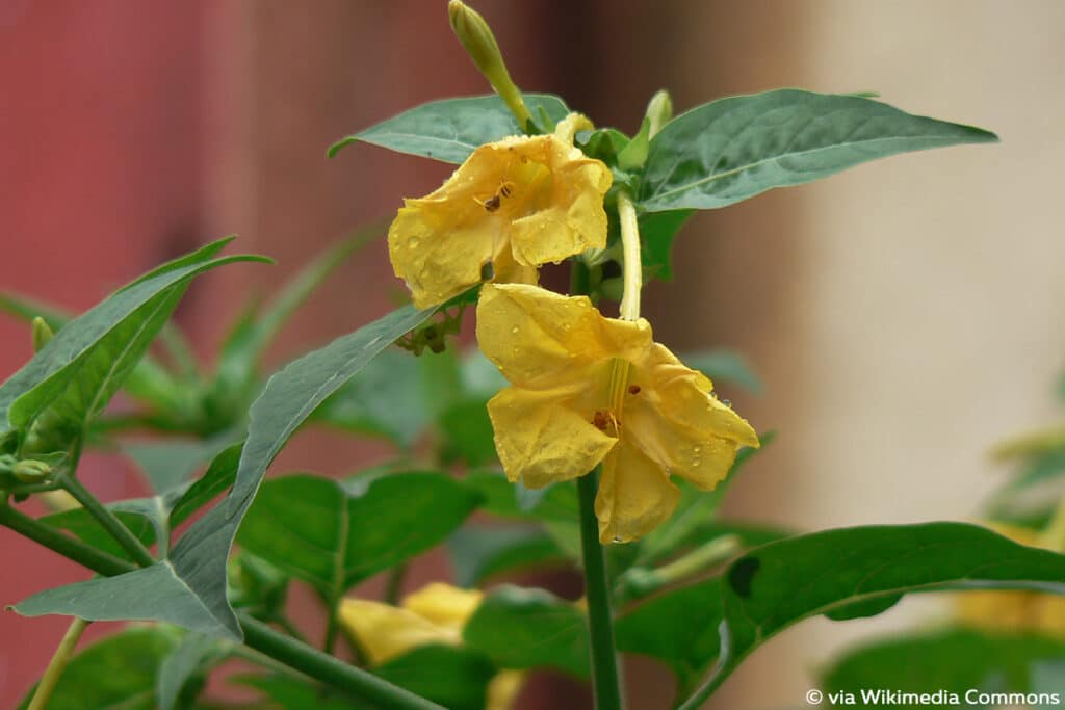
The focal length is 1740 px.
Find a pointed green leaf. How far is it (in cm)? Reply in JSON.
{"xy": [218, 527], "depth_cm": 22.4}
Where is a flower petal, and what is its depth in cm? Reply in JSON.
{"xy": [549, 334], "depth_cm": 22.3}
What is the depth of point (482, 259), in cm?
23.6
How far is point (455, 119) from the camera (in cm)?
26.3
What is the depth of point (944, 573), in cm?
25.6
